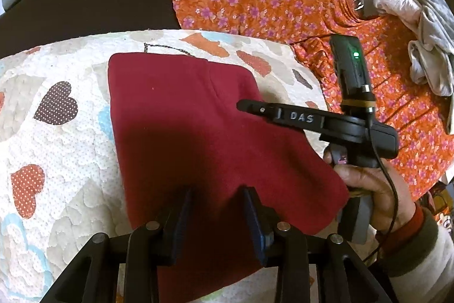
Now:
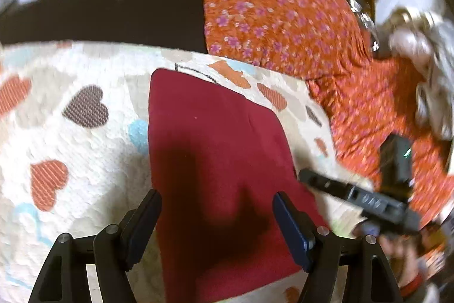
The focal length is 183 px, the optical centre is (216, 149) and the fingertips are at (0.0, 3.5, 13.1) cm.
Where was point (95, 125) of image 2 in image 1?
[65, 120]
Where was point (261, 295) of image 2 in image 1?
[261, 279]
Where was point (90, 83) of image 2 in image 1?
[59, 81]
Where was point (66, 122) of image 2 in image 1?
[38, 124]
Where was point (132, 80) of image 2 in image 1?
[100, 68]
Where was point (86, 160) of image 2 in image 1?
[59, 157]
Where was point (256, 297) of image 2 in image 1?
[256, 282]
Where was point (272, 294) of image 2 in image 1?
[274, 277]
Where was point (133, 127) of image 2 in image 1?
[102, 114]
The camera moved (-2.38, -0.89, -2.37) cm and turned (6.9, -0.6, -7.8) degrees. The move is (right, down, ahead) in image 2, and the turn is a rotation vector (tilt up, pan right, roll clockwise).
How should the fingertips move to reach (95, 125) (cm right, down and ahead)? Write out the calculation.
Match in image 1: (65, 120)
Lens distortion: too large to triangulate
Depth by eye ≈ 19.9 cm
Right of the camera ≈ -15.7 cm
Down from the camera ≈ -3.2 cm
Offset = (right, down, depth) - fingertips = (-15.7, -3.2, 19.9) - (0.0, 3.5, 13.1) = (-15.7, -6.7, 6.8) cm
Would closing now pinch that exact spot? no
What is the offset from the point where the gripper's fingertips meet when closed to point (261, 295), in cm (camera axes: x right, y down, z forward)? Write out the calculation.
Match in image 1: (261, 279)
Lens distortion: too large to triangulate
Depth by eye ≈ 16.2 cm
Right of the camera ≈ 5.4 cm
Down from the camera ≈ 17.3 cm
Offset = (right, down, depth) - fingertips = (5.4, 17.3, 16.2) - (0.0, 3.5, 13.1) = (5.4, 13.8, 3.1) cm
Would closing now pinch that exact spot? no
